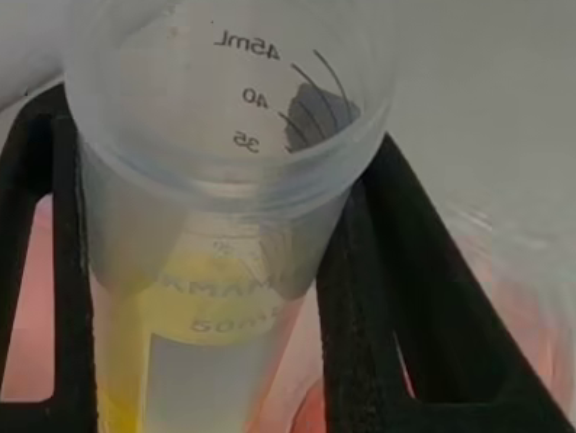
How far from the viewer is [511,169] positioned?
1.164 ft

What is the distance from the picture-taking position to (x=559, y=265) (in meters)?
0.337

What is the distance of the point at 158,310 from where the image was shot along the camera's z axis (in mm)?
114

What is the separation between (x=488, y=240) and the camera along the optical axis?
1.124ft

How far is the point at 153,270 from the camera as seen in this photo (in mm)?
108

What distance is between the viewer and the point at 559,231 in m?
0.342

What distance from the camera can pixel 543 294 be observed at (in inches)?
13.09

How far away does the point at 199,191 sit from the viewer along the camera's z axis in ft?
0.311
